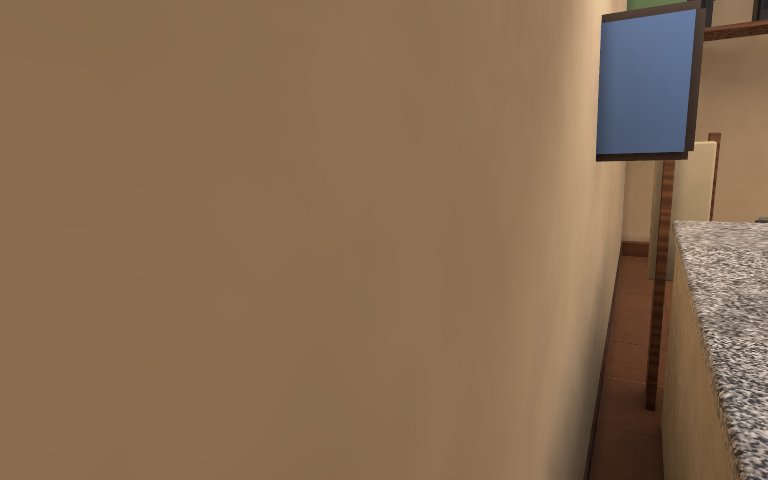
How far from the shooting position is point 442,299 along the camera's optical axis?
314mm

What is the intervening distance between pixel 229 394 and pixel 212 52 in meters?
0.105

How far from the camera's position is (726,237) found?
157.3 cm

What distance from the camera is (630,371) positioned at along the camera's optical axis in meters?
2.511

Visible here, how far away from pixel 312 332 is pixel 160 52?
112 millimetres

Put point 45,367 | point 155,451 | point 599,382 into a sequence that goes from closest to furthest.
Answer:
1. point 45,367
2. point 155,451
3. point 599,382

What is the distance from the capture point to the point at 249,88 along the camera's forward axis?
0.150m

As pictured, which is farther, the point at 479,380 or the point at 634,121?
the point at 634,121

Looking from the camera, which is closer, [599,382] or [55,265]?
[55,265]

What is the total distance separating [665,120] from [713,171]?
85.9 cm

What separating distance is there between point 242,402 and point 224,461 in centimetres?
1.8

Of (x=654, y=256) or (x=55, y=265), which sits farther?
(x=654, y=256)

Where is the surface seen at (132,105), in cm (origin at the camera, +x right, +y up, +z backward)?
(-6.2, 3.3, -11.6)

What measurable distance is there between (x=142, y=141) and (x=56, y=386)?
0.199 ft

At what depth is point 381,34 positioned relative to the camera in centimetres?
22.2

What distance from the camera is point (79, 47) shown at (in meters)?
0.104

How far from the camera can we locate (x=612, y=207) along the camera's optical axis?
2.475 meters

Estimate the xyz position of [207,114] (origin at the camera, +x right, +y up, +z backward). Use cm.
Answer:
(-5.1, 3.7, -13.6)

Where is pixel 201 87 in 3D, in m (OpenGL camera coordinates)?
(-0.052, 0.044, -0.134)

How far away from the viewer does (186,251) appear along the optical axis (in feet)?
0.433

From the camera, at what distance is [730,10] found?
3.792m

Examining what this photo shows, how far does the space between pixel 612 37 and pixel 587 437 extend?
135.6cm

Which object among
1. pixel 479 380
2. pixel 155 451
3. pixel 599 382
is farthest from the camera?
pixel 599 382
